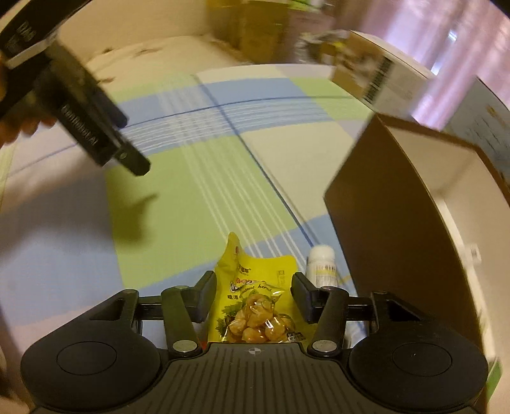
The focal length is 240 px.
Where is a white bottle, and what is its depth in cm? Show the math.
Pixel: (321, 267)
Opposite edges: (306, 268), (335, 265)
Span in pixels = sqrt((335 - 306)^2 + (268 - 265)^2) = 29 px
Real span: about 2.2 cm
Depth = focal length * real span / span in pixels = 240 * 2.2 / 29 = 18.2 cm
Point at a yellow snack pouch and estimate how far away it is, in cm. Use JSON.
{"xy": [254, 308], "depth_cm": 12.8}
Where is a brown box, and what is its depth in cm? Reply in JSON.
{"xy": [418, 203], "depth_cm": 12.1}
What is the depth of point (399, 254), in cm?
14.0
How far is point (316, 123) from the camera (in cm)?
30.1
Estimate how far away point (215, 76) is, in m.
0.324
